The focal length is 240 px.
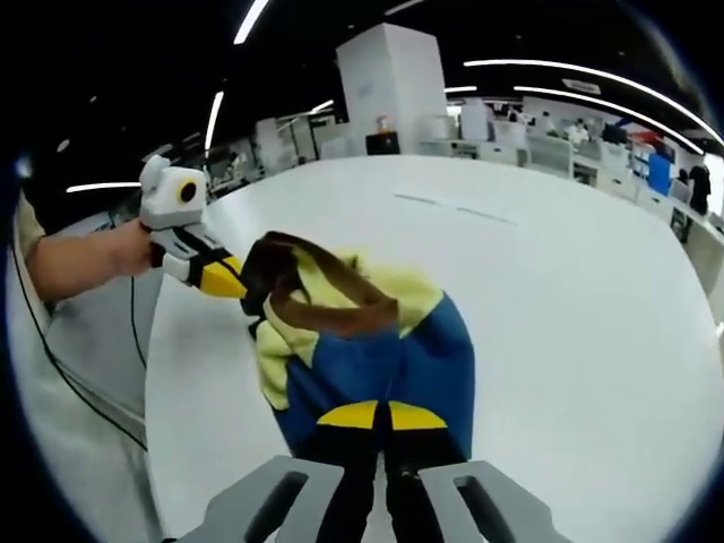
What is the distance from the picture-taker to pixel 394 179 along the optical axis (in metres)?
0.646

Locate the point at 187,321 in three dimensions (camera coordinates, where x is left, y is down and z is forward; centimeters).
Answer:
(25.6, 4.4, 25.4)

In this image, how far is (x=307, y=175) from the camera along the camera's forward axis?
1.046 metres

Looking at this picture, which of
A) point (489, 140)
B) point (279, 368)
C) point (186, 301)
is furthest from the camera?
point (489, 140)

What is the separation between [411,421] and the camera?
3.29 inches

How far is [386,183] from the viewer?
24.39 inches

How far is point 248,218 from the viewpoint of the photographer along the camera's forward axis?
605 millimetres

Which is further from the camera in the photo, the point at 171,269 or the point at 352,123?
the point at 352,123

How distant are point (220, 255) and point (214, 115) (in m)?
5.951

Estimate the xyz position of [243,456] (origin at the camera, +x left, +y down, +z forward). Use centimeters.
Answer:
(8.8, 11.3, 11.5)

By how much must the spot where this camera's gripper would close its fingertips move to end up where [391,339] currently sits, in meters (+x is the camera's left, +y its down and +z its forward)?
(0.001, -0.027, 0.005)

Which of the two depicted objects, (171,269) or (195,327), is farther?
(195,327)

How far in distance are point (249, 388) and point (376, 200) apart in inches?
17.65

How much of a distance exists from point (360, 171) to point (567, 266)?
81.6 centimetres

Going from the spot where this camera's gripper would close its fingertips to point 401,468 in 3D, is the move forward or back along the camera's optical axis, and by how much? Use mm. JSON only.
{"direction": "back", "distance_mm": 70}

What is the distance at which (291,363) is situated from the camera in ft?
0.467

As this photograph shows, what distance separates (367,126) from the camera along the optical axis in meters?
2.739

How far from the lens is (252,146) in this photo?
4.229 m

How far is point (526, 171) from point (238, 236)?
91.8 cm

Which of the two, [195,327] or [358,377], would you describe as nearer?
[358,377]

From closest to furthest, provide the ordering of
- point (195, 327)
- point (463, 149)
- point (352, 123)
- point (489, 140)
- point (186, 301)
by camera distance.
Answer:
point (195, 327)
point (186, 301)
point (489, 140)
point (463, 149)
point (352, 123)

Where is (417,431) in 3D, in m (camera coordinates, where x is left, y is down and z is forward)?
(-0.016, 0.053, 0.077)

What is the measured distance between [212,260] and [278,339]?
0.117 meters

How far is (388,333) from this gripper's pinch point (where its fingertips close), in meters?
0.031

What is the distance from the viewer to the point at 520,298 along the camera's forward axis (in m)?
0.201

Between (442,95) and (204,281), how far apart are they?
145.50 inches

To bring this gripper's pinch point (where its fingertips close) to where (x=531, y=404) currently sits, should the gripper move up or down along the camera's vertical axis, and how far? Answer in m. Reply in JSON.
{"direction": "down", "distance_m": 0.021}
